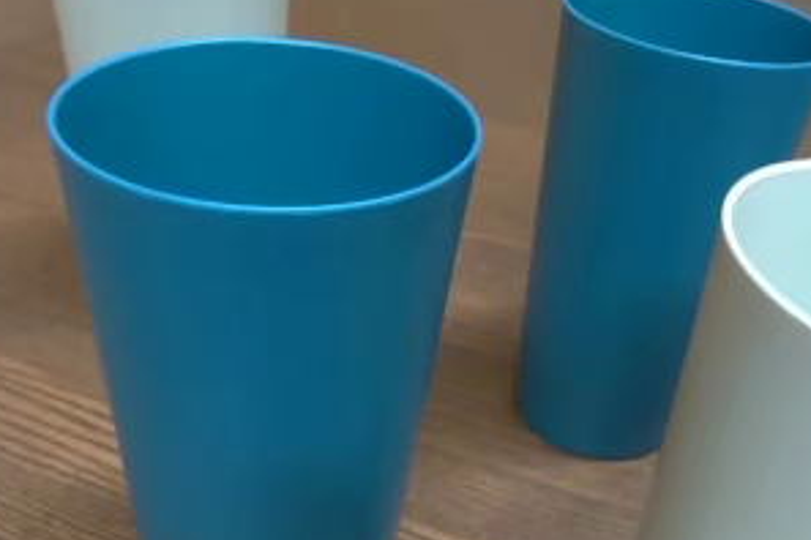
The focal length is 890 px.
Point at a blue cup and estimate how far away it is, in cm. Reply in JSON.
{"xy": [268, 156], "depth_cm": 23.6}
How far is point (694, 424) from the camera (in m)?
0.18
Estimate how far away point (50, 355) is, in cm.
36.9
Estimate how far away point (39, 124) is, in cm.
54.1
